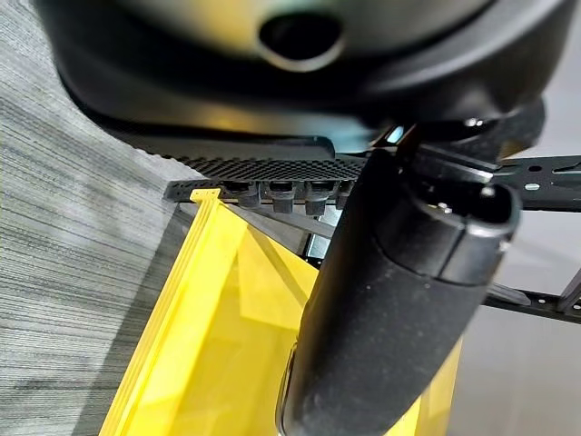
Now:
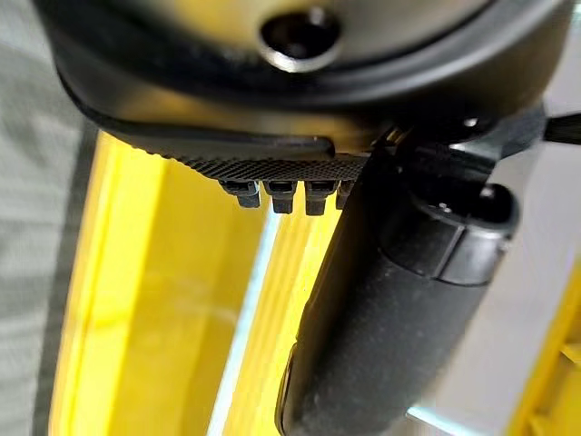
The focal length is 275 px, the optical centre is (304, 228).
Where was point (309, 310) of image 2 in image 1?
on the gripper
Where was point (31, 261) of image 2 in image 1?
[54, 421]
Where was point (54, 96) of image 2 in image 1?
[126, 259]
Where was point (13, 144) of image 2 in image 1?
[76, 303]
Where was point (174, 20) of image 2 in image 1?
on the gripper
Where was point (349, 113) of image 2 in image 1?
on the gripper
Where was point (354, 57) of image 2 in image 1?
on the gripper
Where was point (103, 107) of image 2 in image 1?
on the gripper
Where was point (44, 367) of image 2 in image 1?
out of view
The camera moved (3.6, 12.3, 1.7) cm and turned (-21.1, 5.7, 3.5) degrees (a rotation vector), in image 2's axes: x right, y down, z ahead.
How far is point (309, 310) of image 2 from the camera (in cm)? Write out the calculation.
Same point in image 1: it moves with the camera, so can't triangulate
Depth ~ 8.0 cm
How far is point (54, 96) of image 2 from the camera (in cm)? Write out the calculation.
Same point in image 1: (126, 259)
Lens distortion: small
With the camera's turn undone = (126, 259) rotated by (21.1, -5.7, -3.5) degrees = (79, 168)
Disparity in y = 168 - 96 = 72 px
Pixels from centre = 168 - 228 = -60 px
Depth = (focal length * move down - pixels from centre * move ahead) / disparity = (275 * 12.3 - (-60) * 1.7) / 72 = (3382.5 - (-102)) / 72 = 3484.5 / 72 = 48.4 cm
